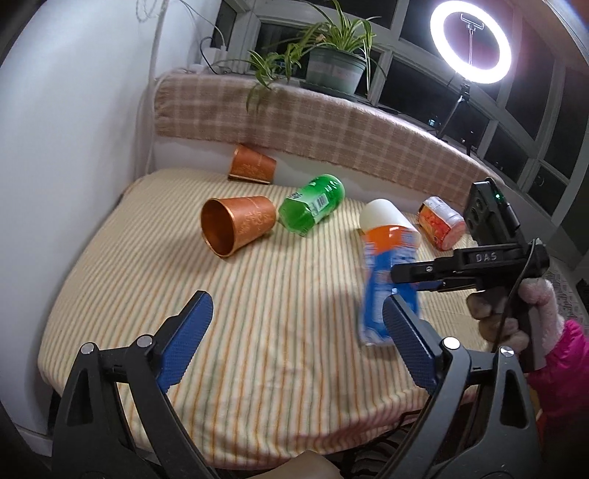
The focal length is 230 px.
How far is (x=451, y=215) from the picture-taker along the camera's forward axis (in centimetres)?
37.8

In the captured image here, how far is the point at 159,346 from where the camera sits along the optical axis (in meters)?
0.064

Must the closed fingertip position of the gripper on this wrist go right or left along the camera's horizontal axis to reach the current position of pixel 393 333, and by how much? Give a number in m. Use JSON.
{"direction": "right", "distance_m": 0.047}

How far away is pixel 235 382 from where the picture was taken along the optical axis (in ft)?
0.533

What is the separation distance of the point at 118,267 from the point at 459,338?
0.473 meters

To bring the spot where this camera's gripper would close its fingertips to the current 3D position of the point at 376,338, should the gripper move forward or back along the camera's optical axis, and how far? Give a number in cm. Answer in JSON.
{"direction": "forward", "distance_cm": 6.2}

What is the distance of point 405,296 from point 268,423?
0.172 metres

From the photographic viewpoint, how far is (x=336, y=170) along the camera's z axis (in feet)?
1.503

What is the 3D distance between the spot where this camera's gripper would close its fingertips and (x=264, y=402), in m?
0.116

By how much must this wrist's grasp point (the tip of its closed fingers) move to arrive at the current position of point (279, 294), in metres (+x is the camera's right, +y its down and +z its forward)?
(-0.017, 0.035, 0.120)

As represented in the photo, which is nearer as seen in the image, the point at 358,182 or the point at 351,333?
the point at 351,333

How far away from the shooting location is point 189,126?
15.30 inches

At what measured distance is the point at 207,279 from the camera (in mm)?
242

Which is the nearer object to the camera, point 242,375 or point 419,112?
point 242,375

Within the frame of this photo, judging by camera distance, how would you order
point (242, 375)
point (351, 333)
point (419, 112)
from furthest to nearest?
point (419, 112)
point (351, 333)
point (242, 375)

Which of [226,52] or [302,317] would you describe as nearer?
[302,317]

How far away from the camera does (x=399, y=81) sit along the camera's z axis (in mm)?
909

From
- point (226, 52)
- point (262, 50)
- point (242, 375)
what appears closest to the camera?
point (242, 375)

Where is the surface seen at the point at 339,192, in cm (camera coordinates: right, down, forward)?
(7.5, -6.9, 37.3)

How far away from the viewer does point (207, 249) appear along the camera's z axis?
0.276m

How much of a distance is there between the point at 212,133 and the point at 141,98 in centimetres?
18.0

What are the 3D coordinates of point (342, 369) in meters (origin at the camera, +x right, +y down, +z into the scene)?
(0.047, 0.135, 0.193)

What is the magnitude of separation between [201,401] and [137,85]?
0.501 meters

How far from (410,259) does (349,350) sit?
116mm

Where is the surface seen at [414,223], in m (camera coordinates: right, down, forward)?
(0.276, -0.022, 0.473)

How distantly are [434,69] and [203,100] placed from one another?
1217 mm

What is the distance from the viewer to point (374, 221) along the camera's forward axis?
1.105 feet
